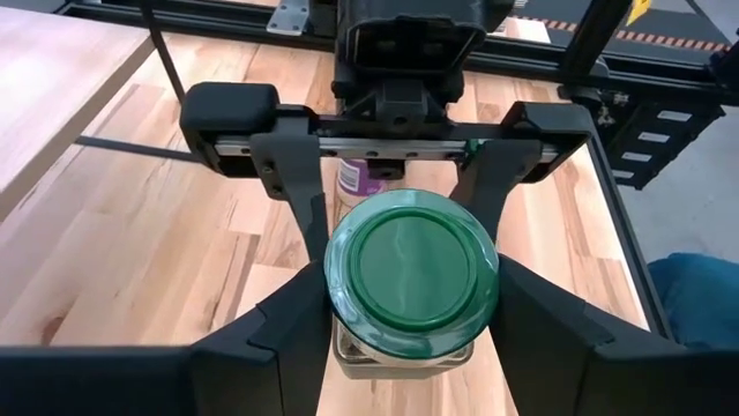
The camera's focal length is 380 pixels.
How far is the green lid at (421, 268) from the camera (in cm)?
9.0
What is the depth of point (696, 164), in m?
1.64
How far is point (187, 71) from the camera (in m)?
0.49
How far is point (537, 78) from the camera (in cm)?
55.0
